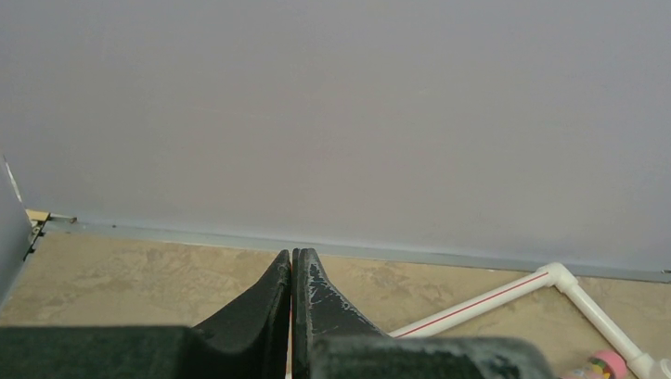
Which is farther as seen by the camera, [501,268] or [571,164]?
[501,268]

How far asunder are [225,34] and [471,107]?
11.67 inches

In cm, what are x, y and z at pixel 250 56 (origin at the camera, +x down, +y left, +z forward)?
(-14.2, 9.1, 42.1)

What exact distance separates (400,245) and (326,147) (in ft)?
0.781

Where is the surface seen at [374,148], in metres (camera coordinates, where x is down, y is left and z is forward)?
(-0.053, -0.050, 0.520)

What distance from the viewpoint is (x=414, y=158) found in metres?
0.537

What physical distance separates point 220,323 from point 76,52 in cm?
44.2

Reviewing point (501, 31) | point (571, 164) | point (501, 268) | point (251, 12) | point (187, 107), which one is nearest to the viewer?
point (251, 12)

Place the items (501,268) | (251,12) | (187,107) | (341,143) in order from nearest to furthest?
1. (251,12)
2. (187,107)
3. (341,143)
4. (501,268)

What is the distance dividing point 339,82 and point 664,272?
0.759 meters

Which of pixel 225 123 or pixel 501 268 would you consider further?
pixel 501 268

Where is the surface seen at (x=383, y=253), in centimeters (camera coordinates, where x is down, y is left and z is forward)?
(10.3, -7.7, 64.8)

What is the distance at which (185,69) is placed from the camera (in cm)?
42.5

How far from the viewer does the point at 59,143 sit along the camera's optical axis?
0.478 meters

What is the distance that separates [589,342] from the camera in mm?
616

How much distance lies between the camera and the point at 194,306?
0.511 m

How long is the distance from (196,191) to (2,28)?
271 mm

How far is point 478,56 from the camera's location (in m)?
0.443

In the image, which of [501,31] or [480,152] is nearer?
[501,31]

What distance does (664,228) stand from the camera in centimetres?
69.0

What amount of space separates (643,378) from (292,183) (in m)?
0.572

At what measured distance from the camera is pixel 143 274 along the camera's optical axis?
1.718 feet

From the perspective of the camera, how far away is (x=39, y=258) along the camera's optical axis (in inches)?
19.92
